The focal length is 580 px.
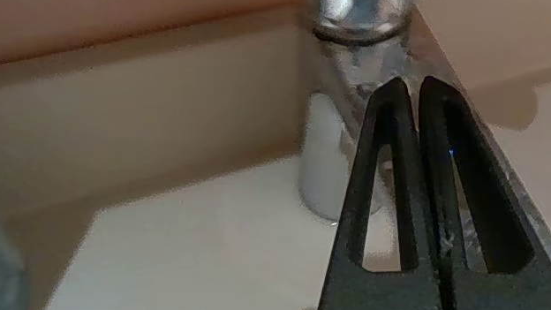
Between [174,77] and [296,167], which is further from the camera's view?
[296,167]

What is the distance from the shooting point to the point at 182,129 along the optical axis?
30.1 centimetres

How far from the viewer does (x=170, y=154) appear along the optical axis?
1.022 ft

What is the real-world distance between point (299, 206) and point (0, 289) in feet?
0.456

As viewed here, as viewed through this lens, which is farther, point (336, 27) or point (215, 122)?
point (215, 122)

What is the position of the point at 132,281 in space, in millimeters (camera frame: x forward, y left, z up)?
(295, 68, -61)

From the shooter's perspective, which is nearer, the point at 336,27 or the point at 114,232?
the point at 336,27

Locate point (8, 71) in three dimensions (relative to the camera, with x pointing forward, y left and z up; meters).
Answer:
(0.259, 0.111, 0.036)

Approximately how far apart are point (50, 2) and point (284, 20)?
99 mm

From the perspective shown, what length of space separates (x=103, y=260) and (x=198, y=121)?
0.272 ft

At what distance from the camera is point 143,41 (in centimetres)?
26.8

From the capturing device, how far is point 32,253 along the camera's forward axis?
0.307 meters

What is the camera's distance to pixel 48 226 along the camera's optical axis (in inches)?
12.42

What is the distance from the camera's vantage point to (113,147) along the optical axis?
0.973 ft

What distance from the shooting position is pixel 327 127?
23.2 cm

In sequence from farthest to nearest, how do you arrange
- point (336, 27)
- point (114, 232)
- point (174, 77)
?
point (114, 232) > point (174, 77) > point (336, 27)

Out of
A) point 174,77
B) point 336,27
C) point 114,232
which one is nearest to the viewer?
point 336,27

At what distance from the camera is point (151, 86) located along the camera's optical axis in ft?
0.902

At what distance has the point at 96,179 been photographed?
1.016 feet

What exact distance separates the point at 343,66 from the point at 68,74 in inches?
5.16

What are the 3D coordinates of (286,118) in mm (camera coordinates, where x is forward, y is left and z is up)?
(316, -7, 20)

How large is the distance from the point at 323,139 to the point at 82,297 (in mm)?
143

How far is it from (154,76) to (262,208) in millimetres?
91
